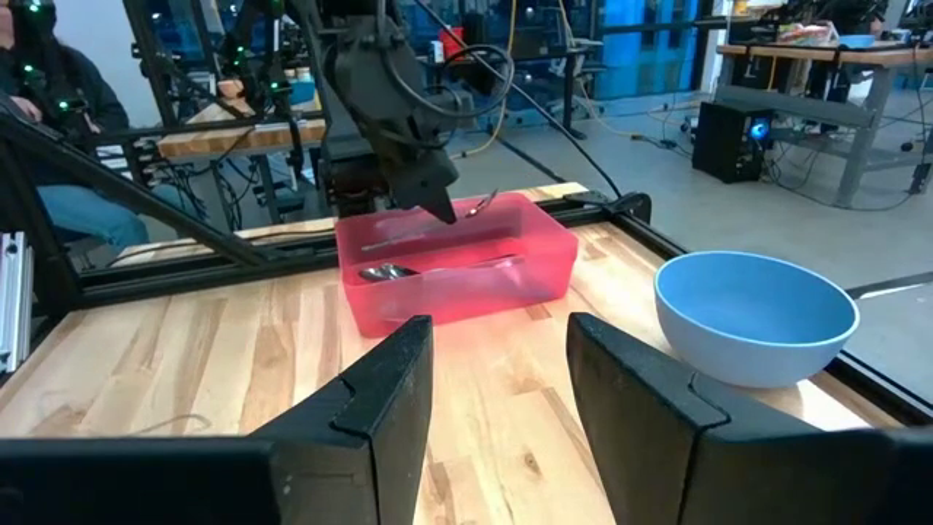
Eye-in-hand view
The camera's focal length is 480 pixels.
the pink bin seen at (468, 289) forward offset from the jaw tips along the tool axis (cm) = 35
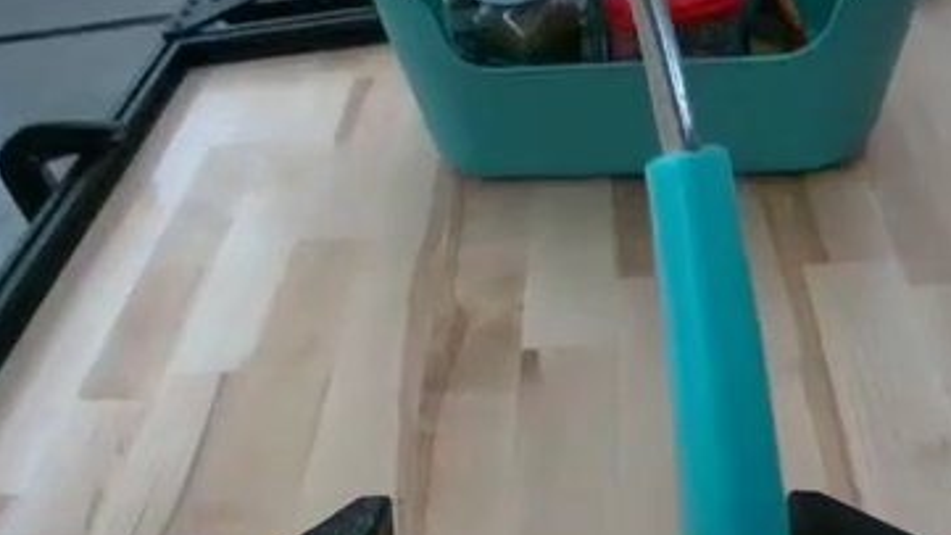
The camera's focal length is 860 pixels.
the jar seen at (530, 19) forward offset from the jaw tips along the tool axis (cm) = 36
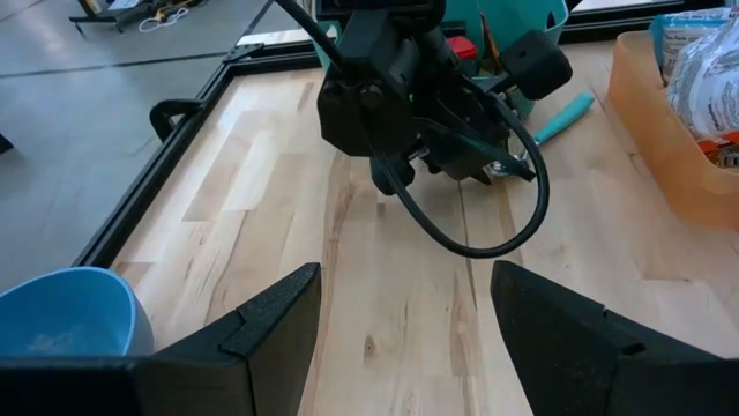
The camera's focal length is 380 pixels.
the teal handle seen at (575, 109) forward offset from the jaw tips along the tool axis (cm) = 35
